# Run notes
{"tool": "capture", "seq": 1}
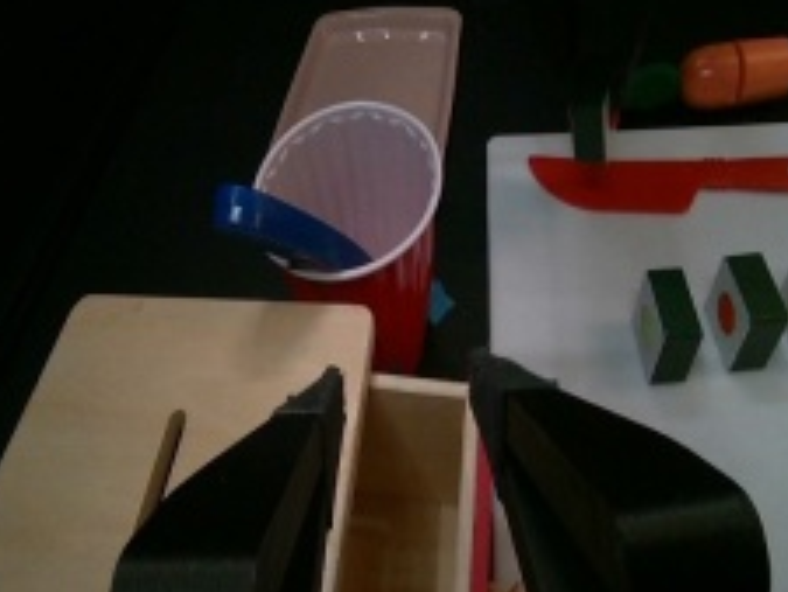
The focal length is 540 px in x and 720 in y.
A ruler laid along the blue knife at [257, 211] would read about 6.5 cm.
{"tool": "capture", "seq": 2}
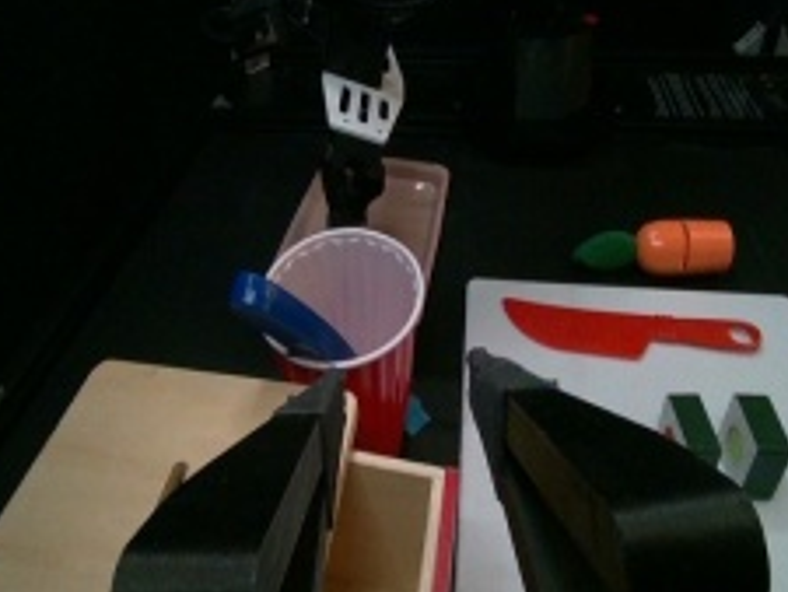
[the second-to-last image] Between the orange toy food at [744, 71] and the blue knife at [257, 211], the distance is 36.2 cm.
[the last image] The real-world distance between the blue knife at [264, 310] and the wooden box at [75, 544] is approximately 10.2 cm.
